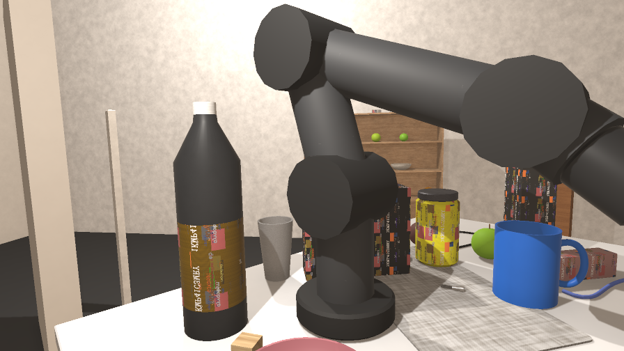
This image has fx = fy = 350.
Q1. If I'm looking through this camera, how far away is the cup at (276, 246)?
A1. 24.8 inches

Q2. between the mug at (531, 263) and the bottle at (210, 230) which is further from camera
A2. the mug

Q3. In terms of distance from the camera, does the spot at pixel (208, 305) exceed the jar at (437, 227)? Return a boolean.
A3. false

